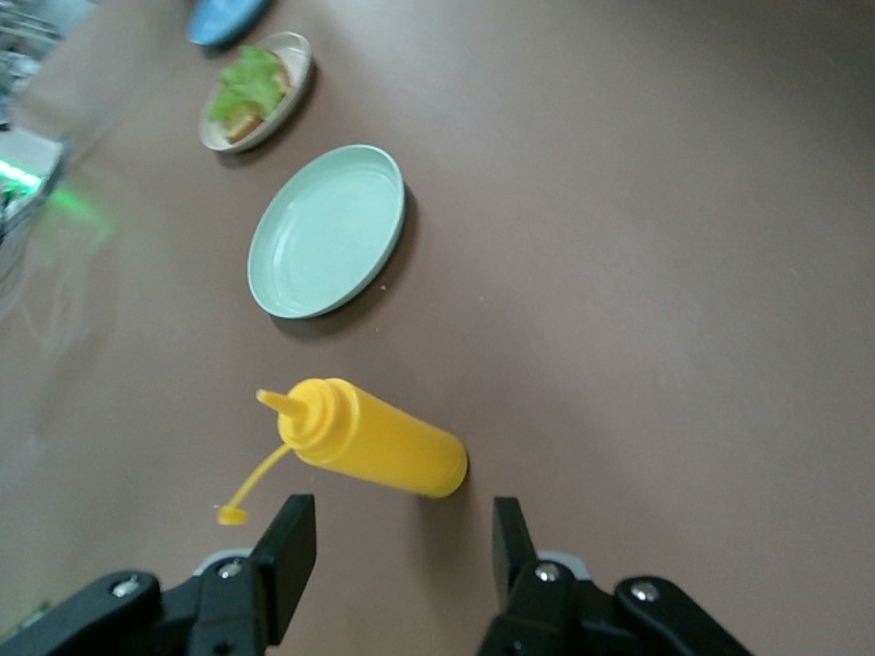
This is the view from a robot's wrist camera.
end effector lateral offset to the yellow squeeze bottle = Left: 3.7 centimetres
shift to point the jaws at the mint green plate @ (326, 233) = Left: 10.5 centimetres and up: 11.5 centimetres
gripper advance to level with the mint green plate = 40.7 centimetres
forward distance from the jaw tips along the tool axis to the yellow squeeze bottle = 10.6 centimetres
